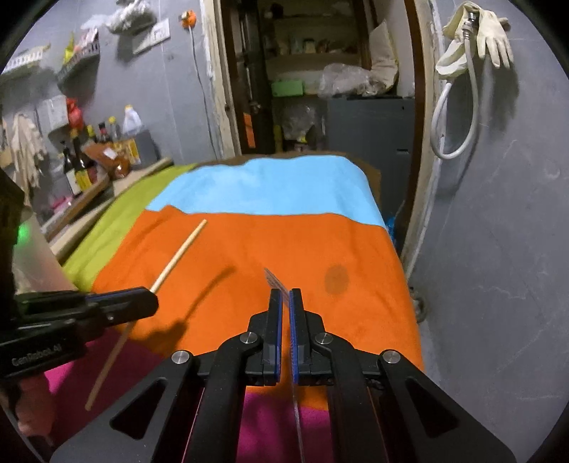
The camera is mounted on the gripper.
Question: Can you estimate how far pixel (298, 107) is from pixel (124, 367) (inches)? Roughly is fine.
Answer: 76 inches

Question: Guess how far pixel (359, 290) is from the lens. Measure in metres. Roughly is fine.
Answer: 0.17 metres

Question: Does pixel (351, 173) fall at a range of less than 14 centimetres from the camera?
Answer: No

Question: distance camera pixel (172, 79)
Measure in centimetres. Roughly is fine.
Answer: 52 centimetres

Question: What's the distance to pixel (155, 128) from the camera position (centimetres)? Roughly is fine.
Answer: 64 centimetres

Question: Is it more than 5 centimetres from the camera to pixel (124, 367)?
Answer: Yes

